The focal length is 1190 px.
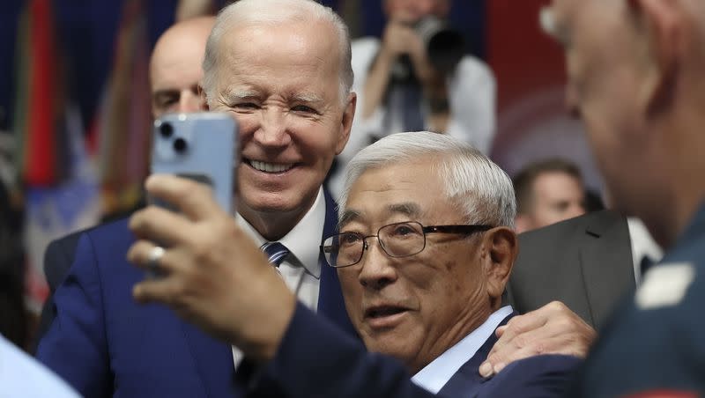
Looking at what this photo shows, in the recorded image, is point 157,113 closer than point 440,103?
Yes

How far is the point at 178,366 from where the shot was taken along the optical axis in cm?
278

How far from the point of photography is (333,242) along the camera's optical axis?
2.89 m

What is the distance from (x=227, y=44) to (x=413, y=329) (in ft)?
2.85

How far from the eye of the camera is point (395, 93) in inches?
189

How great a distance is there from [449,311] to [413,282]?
11cm

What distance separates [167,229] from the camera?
1.28 metres

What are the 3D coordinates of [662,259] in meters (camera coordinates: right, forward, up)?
(0.32, 1.21, -0.06)

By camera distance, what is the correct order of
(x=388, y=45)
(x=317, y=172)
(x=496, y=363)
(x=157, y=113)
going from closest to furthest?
(x=496, y=363)
(x=317, y=172)
(x=157, y=113)
(x=388, y=45)

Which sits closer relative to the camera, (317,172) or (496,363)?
(496,363)

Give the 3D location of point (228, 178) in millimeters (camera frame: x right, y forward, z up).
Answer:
(-143, 1378, 24)

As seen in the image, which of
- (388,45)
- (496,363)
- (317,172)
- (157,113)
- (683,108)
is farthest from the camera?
(388,45)

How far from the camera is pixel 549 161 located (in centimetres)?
515

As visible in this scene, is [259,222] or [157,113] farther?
[157,113]

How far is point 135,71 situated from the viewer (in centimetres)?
555

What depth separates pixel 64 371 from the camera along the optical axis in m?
2.77

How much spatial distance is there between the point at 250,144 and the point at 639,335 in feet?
6.23

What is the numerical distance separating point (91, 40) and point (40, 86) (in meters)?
0.33

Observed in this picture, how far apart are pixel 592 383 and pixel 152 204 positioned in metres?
0.52

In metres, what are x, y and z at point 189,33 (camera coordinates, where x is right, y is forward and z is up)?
(-0.54, 3.94, 0.55)

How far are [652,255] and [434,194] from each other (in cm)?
129

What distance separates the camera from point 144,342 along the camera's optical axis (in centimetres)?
280

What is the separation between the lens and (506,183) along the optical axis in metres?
2.90
